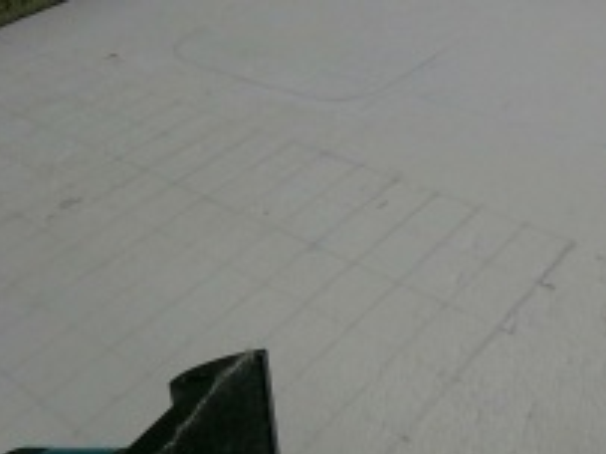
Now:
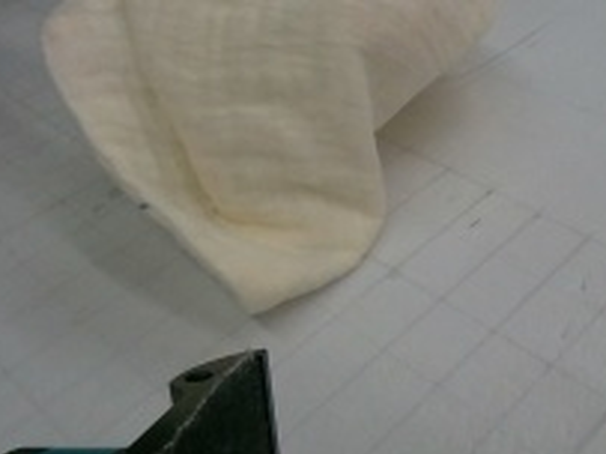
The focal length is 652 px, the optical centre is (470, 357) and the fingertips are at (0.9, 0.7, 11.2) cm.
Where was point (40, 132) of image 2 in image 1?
out of view
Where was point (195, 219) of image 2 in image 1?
[141, 218]
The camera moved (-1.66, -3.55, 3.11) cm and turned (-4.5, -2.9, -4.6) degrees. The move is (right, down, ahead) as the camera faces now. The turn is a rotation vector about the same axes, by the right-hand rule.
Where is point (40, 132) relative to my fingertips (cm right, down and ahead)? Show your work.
In image 1: out of view, so can't triangulate
Depth ≈ 25.4 cm
Right of the camera ≈ -17.0 cm
Down from the camera ≈ -8.9 cm
Offset = (right, down, depth) - fingertips = (-17.0, -8.9, 25.4) - (0.9, 0.7, 11.2) = (-17.9, -9.6, 14.2) cm
Between the fingers? no
